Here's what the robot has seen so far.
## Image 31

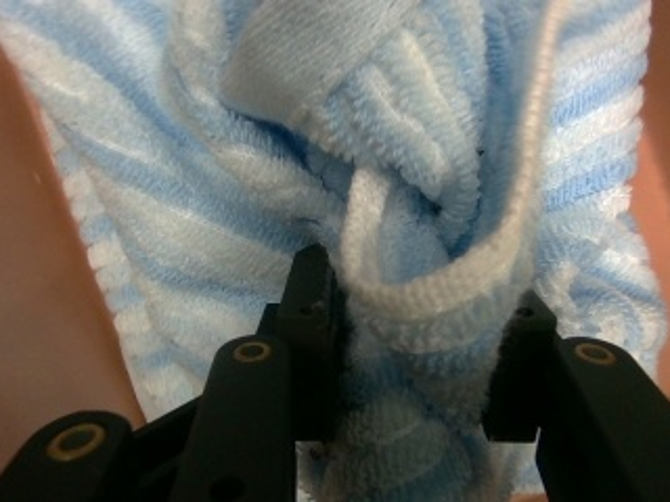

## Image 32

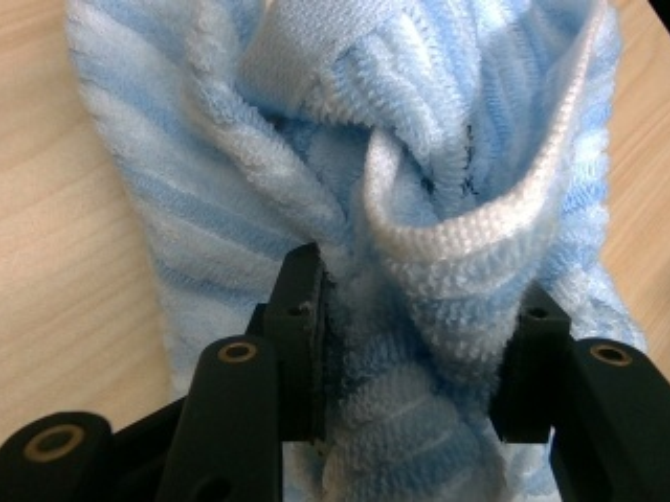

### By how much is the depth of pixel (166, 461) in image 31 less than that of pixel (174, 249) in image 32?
5.3 cm.

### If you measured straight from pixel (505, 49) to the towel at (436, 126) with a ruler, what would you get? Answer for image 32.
2.5 cm.

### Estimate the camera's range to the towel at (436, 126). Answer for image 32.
8.1 cm.

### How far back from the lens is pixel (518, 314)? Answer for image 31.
7.6 cm.

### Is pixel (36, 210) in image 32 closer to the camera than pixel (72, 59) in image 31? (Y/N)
N.

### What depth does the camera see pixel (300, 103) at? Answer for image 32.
8.6 cm.

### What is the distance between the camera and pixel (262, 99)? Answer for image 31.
8.5 cm.

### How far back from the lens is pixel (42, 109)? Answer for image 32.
15.7 cm.

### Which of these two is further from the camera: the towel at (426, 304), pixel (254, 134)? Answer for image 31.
Pixel (254, 134).

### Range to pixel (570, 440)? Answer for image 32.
6.6 cm.

